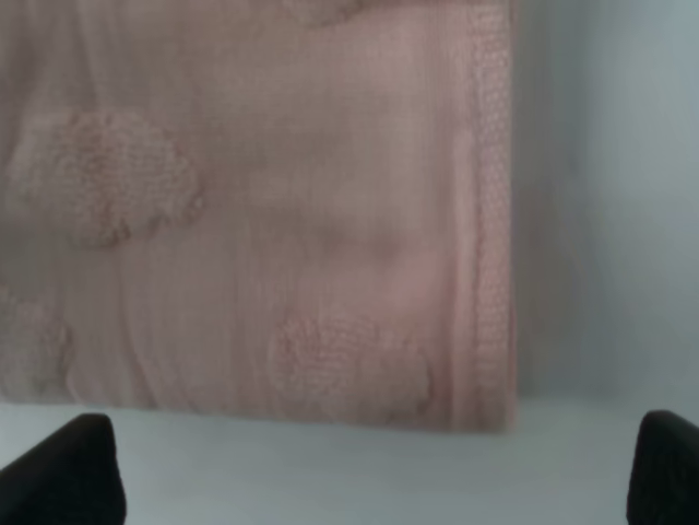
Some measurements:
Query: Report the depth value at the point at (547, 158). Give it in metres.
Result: That's 0.144m.
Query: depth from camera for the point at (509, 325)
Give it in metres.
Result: It's roughly 0.139m from the lens.
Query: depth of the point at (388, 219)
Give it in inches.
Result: Close to 5.9in.
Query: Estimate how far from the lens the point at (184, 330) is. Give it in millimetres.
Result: Somewhere near 164mm.
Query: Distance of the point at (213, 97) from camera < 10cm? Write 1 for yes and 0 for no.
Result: 0
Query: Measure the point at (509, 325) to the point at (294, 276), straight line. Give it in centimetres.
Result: Somewhere around 5.1cm.
